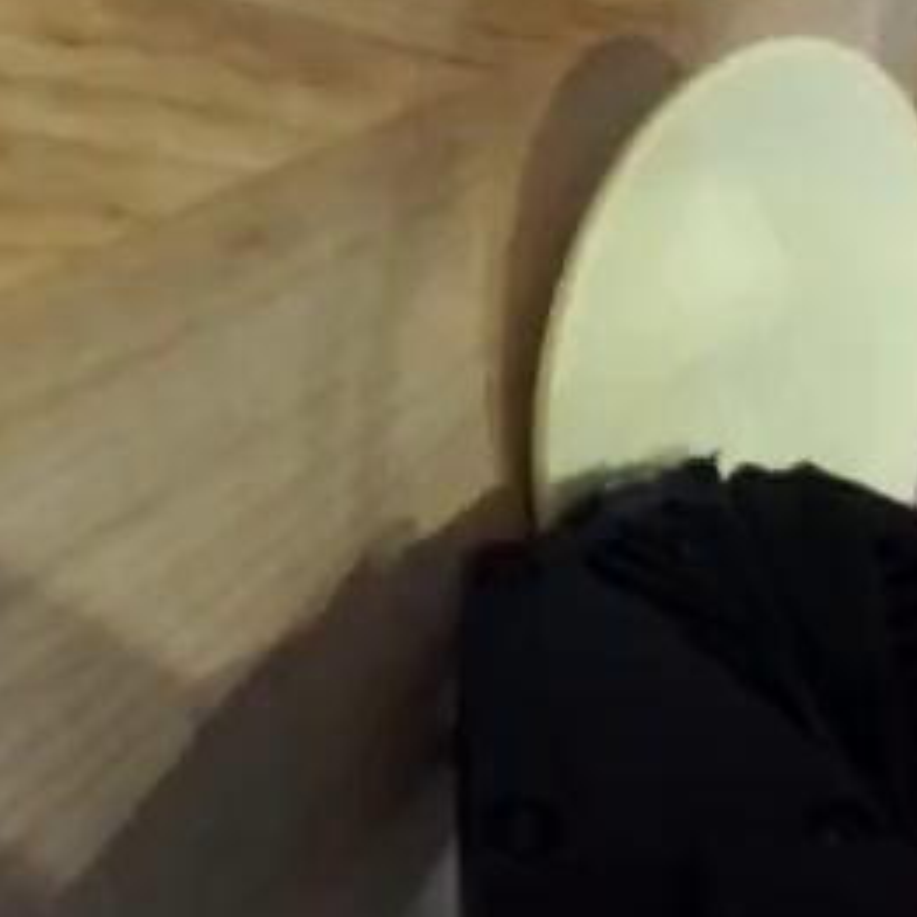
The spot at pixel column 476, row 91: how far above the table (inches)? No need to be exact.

0

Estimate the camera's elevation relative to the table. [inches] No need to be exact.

4

